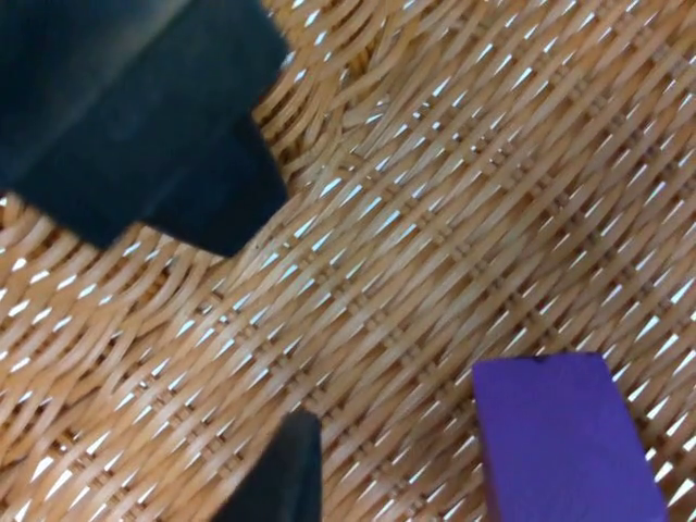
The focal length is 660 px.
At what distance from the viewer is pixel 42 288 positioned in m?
0.175

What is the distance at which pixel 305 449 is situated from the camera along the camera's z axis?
0.099m

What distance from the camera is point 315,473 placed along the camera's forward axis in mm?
91

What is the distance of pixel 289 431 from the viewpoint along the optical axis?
10.6 cm

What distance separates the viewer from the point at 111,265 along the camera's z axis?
0.176 m

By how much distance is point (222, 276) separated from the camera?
17.3 centimetres

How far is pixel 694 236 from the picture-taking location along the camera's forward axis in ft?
0.551
